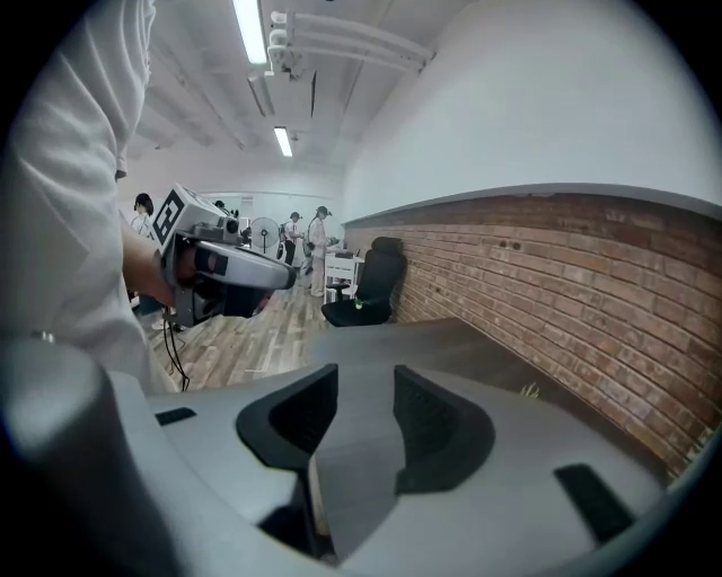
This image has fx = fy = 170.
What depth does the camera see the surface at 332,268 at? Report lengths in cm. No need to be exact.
About 204 centimetres from the camera.
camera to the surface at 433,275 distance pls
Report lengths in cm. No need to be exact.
I'd say 116 centimetres.
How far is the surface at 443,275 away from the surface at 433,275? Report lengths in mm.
Approximately 104 millimetres.
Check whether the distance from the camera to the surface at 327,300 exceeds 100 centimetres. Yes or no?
yes
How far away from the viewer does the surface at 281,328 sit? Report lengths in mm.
Looks like 1863 millimetres.
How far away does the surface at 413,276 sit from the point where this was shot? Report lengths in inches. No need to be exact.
I'd estimate 55 inches.
